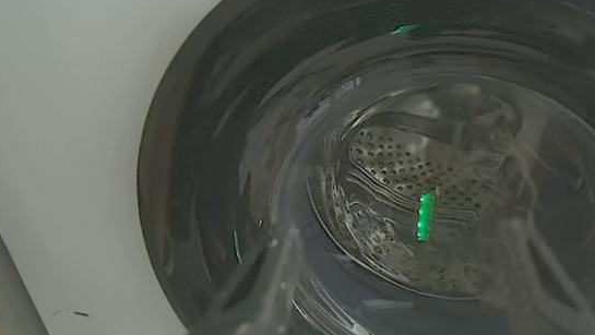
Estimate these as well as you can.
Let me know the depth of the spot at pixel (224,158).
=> 17.4 inches
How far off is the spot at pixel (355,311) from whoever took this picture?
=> 21.4 inches
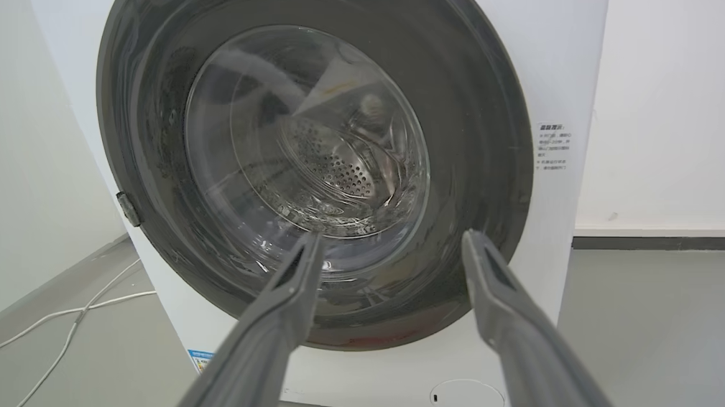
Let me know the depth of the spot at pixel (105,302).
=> 44.6 inches
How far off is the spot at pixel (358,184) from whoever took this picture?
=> 19.0 inches
